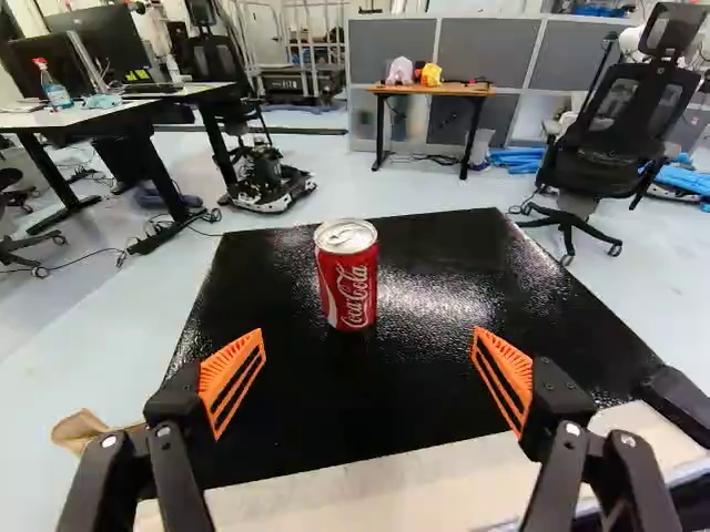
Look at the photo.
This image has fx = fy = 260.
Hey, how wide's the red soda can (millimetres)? approximately 54 millimeters
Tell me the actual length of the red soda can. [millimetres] approximately 112 millimeters
